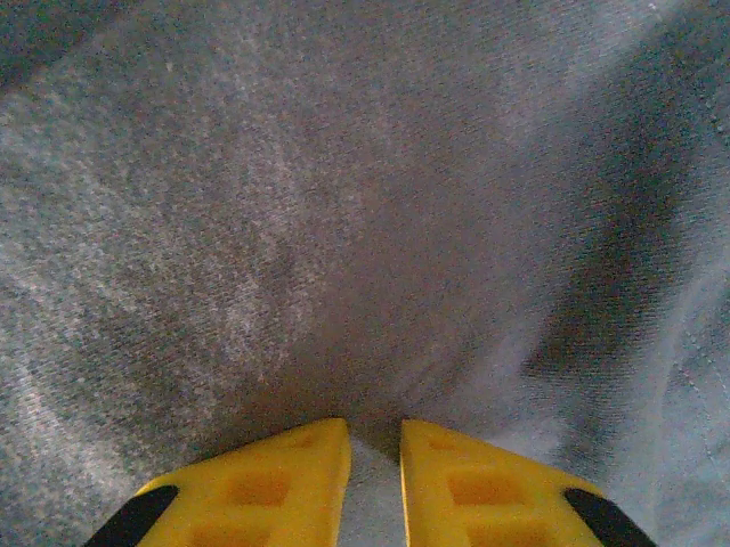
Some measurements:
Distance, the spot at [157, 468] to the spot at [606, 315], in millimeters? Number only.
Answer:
101
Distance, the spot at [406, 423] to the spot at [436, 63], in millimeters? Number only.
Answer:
64
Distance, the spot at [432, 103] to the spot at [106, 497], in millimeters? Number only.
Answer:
87
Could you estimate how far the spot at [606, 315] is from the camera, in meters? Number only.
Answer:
0.107
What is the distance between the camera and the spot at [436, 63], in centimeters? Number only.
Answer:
7.3
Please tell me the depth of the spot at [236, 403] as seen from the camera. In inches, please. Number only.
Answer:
3.1
